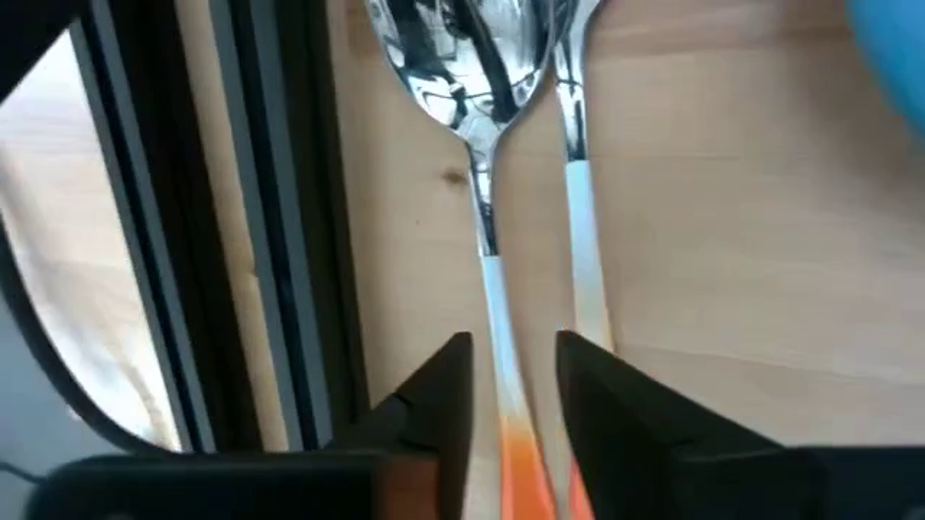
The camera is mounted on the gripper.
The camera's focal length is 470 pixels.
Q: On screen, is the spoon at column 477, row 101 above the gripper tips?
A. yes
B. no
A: A.
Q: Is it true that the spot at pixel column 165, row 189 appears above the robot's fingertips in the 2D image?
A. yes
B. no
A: A.
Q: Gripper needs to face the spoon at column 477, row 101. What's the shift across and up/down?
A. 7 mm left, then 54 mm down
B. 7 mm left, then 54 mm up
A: B.
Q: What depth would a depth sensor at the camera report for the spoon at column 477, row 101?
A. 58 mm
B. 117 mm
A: B.
